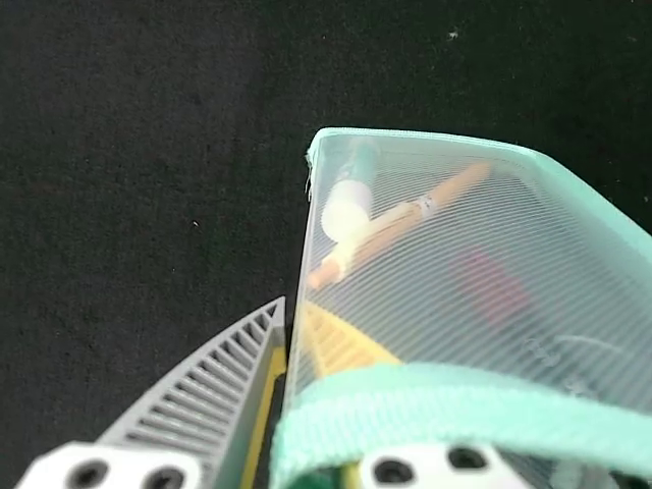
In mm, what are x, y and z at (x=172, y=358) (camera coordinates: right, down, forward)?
(-84, 63, 254)

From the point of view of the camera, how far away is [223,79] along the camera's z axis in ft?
0.85

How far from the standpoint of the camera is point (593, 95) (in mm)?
237

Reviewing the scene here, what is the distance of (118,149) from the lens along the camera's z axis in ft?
0.86

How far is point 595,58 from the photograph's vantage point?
237 millimetres

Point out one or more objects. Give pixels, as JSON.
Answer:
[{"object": "translucent pouch", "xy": [448, 274]}, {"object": "wooden pencil", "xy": [398, 219]}]

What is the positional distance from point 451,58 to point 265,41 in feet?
0.34

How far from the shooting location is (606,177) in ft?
0.77

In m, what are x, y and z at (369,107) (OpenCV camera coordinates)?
(0.024, -0.073, 0.249)

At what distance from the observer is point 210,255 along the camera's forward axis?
0.25 metres

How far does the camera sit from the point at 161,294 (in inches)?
10.09

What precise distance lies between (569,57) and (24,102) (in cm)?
30.4

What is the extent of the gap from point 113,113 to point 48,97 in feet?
0.14

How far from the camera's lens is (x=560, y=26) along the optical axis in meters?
0.24

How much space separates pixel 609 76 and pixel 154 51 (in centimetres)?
24.6
